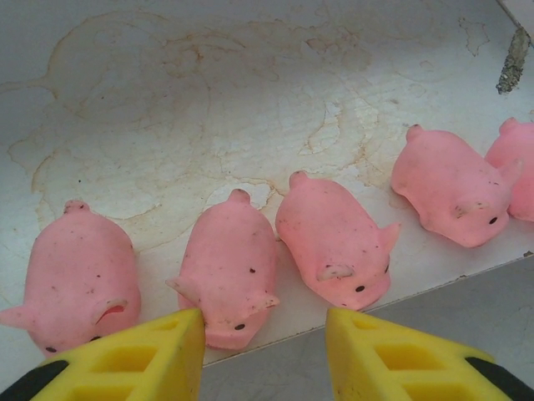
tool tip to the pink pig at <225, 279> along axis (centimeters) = 0.7
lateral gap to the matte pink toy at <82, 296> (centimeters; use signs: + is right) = -5.1
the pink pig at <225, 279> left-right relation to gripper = left
